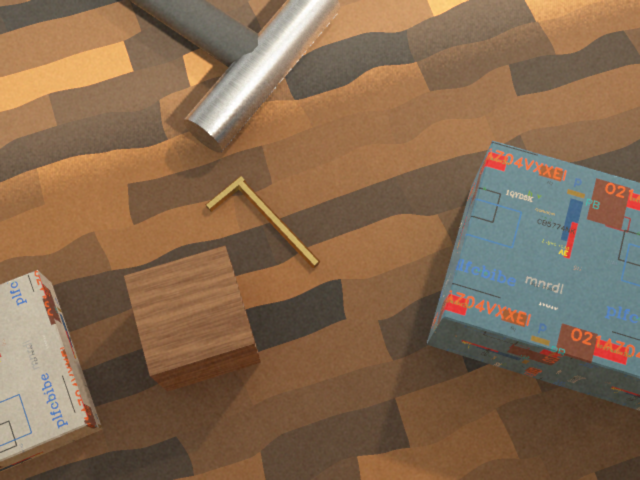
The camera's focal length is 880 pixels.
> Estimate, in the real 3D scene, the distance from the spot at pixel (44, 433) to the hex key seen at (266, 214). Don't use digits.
Sixteen centimetres.
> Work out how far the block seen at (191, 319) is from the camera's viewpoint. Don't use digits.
Forty-one centimetres.
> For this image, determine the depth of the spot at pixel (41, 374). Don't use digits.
Forty-three centimetres.
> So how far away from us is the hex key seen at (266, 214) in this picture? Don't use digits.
Forty-eight centimetres.
